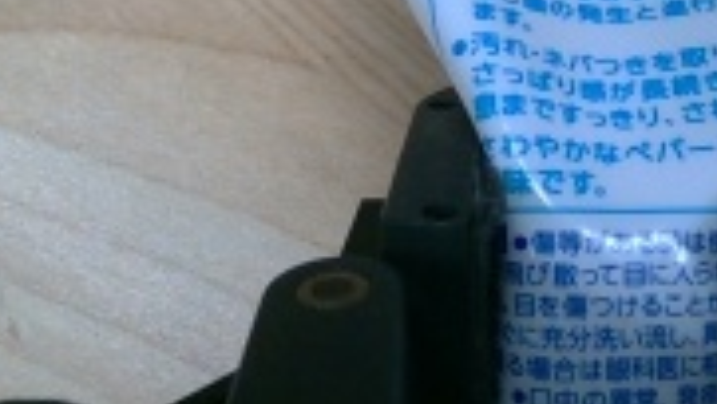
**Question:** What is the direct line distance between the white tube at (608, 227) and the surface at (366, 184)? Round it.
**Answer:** 5 cm

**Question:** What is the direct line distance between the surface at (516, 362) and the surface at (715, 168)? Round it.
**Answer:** 3 cm

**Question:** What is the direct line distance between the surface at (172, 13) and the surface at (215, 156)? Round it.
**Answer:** 2 cm

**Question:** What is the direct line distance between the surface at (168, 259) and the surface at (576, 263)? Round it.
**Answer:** 7 cm

